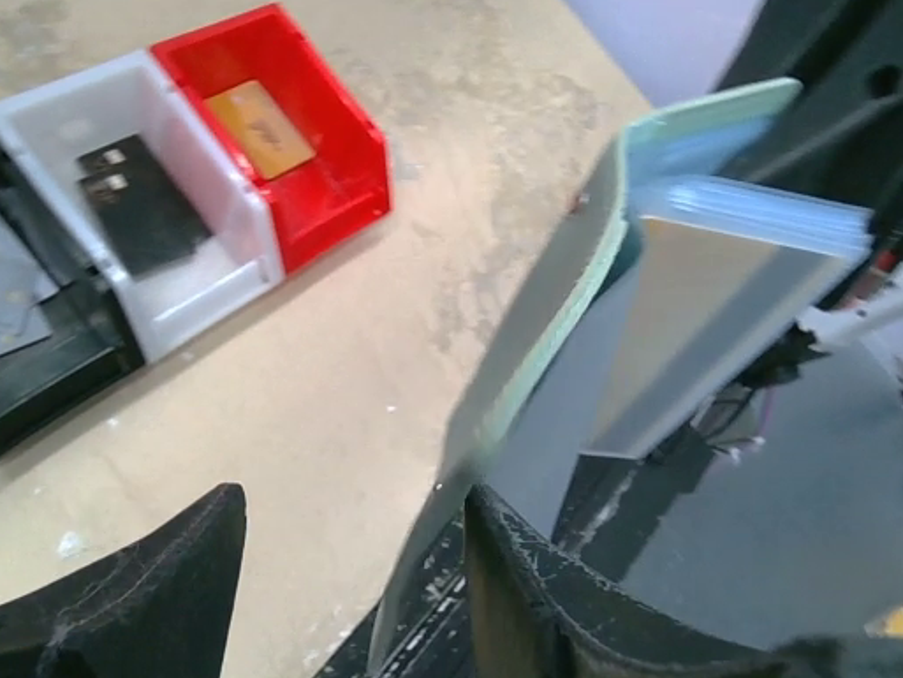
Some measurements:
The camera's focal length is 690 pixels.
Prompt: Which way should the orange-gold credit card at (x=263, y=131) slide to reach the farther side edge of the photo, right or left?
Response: Right.

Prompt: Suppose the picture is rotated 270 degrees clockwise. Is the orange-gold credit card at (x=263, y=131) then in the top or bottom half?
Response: Bottom.

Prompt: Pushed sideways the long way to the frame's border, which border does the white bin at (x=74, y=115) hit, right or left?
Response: Right.

